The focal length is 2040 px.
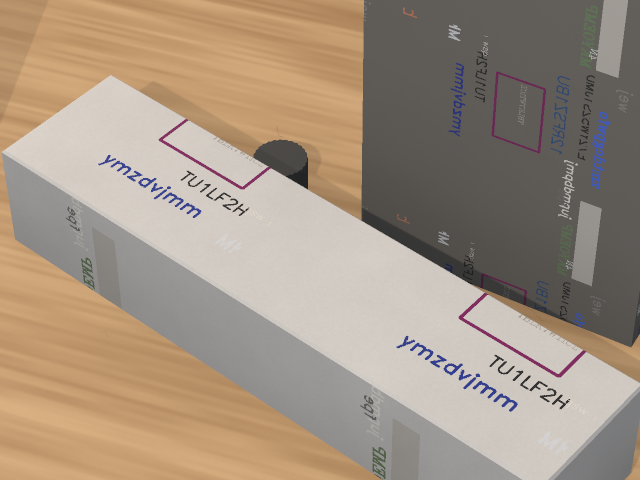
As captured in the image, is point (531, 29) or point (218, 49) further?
point (218, 49)

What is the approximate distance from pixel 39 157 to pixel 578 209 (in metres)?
0.162

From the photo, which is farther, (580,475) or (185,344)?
(185,344)

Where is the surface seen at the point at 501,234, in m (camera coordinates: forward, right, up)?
(0.605, 0.054, 0.002)

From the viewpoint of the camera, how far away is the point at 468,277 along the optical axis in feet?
2.049

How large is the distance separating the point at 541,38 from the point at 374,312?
0.088 metres

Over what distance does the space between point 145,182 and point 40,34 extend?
13.2cm

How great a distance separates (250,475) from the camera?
574 mm

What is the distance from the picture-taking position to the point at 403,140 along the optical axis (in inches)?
23.65

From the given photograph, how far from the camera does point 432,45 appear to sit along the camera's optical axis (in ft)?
1.870

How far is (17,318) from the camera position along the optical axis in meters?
0.618

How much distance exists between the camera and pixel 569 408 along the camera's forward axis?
54.0cm

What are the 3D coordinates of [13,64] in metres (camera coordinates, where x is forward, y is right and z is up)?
(0.703, -0.106, 0.061)

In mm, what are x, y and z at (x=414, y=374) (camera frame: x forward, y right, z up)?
(549, 25, -36)

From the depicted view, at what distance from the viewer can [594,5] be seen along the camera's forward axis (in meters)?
0.531

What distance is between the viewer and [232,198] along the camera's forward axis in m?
0.599

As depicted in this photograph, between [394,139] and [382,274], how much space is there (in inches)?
1.87

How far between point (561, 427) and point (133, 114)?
0.571 ft

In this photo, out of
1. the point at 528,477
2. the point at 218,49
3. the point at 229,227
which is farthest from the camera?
the point at 218,49

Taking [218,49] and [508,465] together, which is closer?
[508,465]

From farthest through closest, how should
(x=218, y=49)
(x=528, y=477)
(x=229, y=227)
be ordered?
(x=218, y=49) > (x=229, y=227) > (x=528, y=477)

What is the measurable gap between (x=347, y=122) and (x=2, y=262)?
0.414 ft

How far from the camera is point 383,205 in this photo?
624 mm
